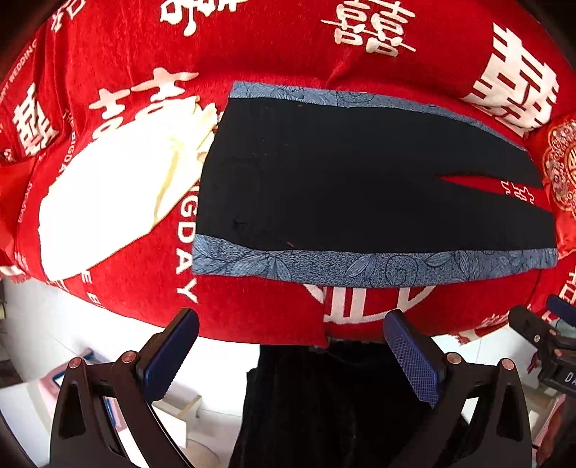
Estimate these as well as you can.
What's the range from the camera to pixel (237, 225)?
28.8 cm
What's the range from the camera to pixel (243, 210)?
29.3 cm
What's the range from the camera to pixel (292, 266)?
28.3 cm
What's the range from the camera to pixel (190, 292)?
29.8 cm
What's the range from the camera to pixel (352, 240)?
28.4 cm
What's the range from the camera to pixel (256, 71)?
37.2 cm
